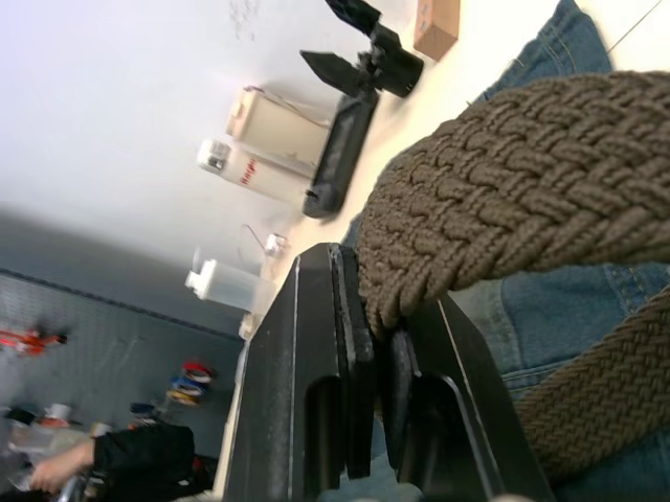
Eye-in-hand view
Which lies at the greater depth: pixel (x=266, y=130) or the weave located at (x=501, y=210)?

pixel (x=266, y=130)

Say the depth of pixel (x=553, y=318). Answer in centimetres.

19.5 centimetres

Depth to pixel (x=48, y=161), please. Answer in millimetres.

845 millimetres

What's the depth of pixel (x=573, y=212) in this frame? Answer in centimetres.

5.6 centimetres

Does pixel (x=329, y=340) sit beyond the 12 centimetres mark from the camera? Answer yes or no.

no

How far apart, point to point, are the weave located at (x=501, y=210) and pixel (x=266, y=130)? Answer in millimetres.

660 millimetres

